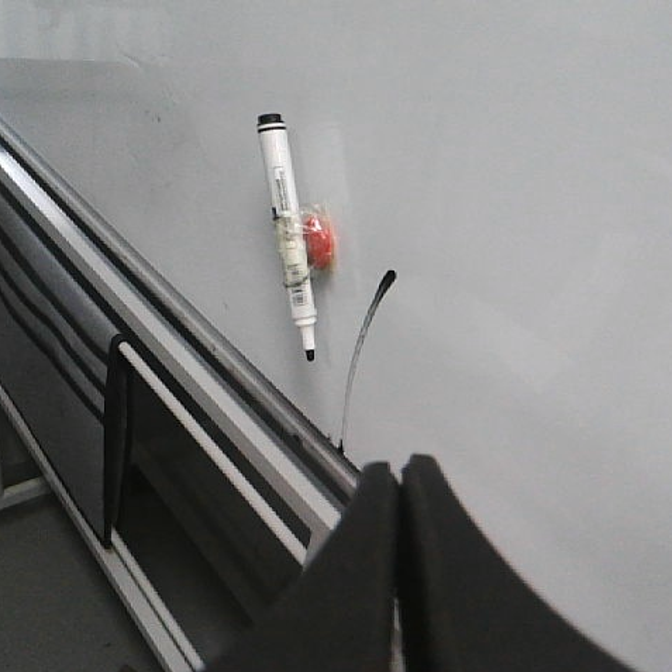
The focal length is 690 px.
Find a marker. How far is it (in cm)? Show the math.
Pixel: (272, 130)
Endpoints: (269, 115), (311, 359)
Span in the image = sqrt((311 - 269)^2 + (359 - 115)^2) = 248 px
True span: about 14.2 cm
Distance from the camera = focal length * true span / span in the image = 690 * 14.2 / 248 = 39.5 cm
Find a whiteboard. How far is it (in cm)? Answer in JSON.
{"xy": [600, 189], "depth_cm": 27.2}
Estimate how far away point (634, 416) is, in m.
0.28
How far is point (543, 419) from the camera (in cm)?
31.4
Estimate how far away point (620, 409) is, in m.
0.29
